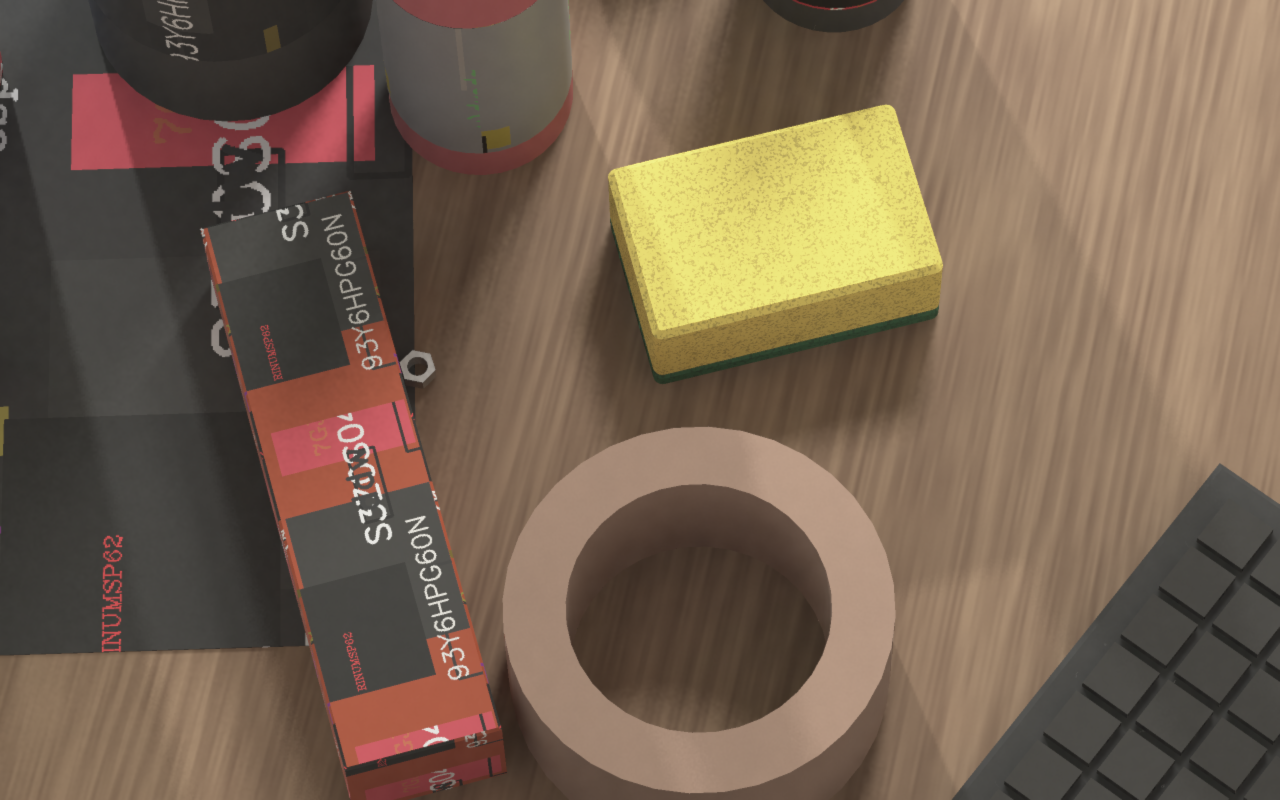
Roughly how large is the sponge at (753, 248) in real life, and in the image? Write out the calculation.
Physical size: about 9.1 cm
Endpoints: (626, 279), (924, 207)
Apparent size = sqrt((924 - 626)^2 + (279 - 207)^2) = 307 px
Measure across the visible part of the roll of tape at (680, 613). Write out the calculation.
Physical size: about 11.1 cm
Endpoints: (503, 613), (894, 613)
Apparent size = 894 - 503 = 391 px
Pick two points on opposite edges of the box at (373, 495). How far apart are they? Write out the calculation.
Physical size: about 4.7 cm
Endpoints: (276, 521), (431, 480)
Apparent size = sqrt((431 - 276)^2 + (521 - 480)^2) = 160 px
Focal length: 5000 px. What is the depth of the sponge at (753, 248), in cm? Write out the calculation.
Distance = focal length * physical size / apparent size = 5000 * 9.1 / 307 = 148.2 cm
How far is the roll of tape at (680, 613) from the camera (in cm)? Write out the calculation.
Distance = focal length * physical size / apparent size = 5000 * 11.1 / 391 = 141.9 cm
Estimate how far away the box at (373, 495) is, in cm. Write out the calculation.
Distance = focal length * physical size / apparent size = 5000 * 4.7 / 160 = 146.9 cm
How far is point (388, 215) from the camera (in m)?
1.53
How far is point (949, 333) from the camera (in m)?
1.51
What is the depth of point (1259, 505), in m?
1.47
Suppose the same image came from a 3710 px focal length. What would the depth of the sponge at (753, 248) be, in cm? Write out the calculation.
Distance = focal length * physical size / apparent size = 3710 * 9.1 / 307 = 110.0 cm
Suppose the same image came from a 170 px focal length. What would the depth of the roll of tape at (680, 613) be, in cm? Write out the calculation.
Distance = focal length * physical size / apparent size = 170 * 11.1 / 391 = 4.8 cm
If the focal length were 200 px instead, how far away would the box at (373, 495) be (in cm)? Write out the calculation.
Distance = focal length * physical size / apparent size = 200 * 4.7 / 160 = 5.9 cm
